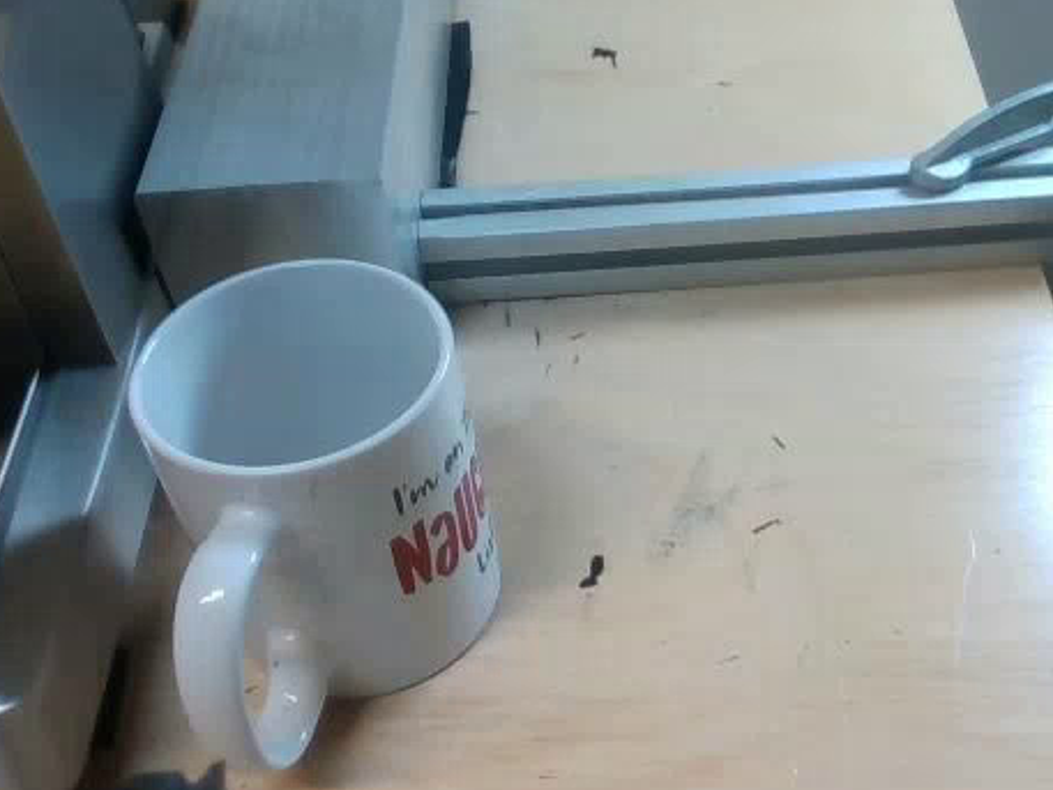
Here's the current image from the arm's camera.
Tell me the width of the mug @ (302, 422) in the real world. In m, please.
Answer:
Roughly 0.077 m
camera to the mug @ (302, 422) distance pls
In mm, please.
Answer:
Roughly 414 mm
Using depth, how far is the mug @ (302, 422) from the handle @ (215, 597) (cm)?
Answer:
Roughly 10.0 cm
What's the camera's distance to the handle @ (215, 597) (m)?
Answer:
Roughly 0.325 m
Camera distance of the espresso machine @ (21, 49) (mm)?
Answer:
Roughly 383 mm
